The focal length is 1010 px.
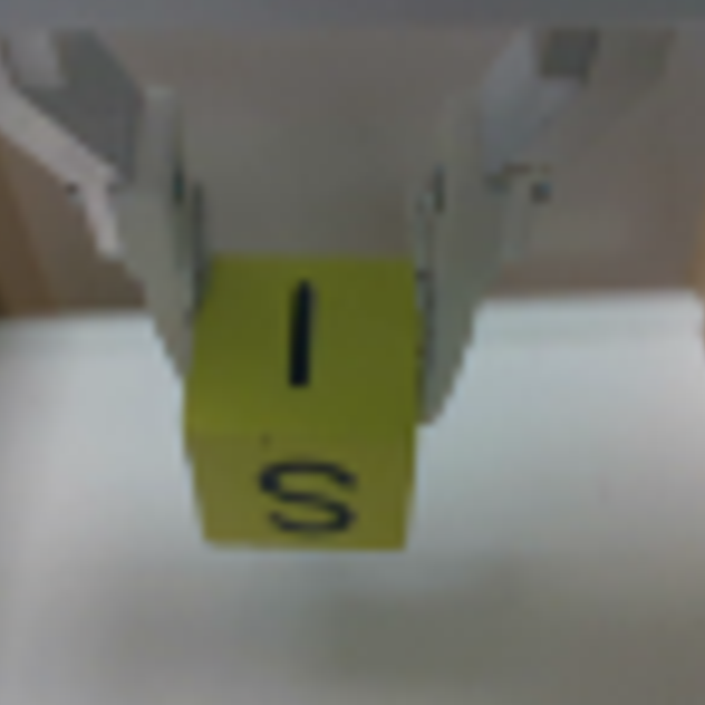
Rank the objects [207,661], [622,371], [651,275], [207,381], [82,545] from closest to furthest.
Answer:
[207,381] < [207,661] < [82,545] < [622,371] < [651,275]

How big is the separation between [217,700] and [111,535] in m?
0.05

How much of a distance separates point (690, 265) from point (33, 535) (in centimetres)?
19.1

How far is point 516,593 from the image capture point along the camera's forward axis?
0.754 feet

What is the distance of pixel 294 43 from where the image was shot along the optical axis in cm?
26.5

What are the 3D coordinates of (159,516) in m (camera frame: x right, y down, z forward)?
(-0.047, 0.040, 0.247)

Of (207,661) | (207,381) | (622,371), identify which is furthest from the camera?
(622,371)

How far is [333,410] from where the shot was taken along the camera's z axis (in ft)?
0.58

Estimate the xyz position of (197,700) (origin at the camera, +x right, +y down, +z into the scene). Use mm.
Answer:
(-33, 74, 216)

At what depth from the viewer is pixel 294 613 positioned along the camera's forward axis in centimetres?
22.9

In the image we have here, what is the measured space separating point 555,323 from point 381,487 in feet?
0.36

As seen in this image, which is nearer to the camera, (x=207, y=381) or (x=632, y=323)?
(x=207, y=381)

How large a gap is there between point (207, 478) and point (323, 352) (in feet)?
0.11

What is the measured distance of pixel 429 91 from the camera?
0.27 meters

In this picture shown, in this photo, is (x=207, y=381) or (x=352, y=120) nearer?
(x=207, y=381)

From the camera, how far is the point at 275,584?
234 millimetres

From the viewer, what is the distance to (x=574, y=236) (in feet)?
0.97

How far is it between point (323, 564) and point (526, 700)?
2.12 inches

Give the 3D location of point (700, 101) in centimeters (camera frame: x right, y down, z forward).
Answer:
(8.9, -6.5, 26.5)

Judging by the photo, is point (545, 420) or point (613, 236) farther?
point (613, 236)

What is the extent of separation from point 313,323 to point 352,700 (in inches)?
3.32

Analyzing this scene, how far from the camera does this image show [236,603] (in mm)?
231

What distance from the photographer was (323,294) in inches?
7.45
